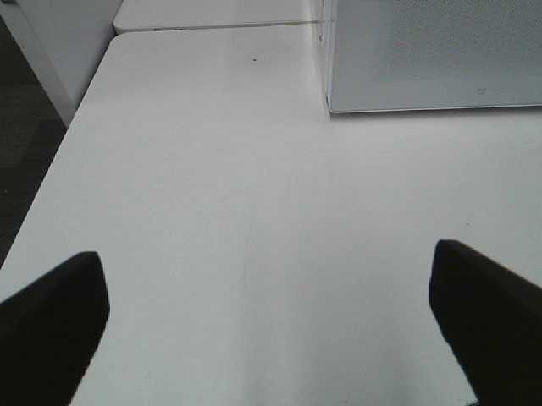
Where does the white box-shaped microwave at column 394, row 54 sit laterally compared with the fingertips?
1: 141 millimetres right
2: 141 millimetres left

1

From what the wrist cam shows, up or down to be dead-on the white box-shaped microwave?
1: up
2: down

1

What depth would a depth sensor at the camera report for the white box-shaped microwave?
1: 458 millimetres
2: 1007 millimetres
3: 208 millimetres
4: 2212 millimetres

1

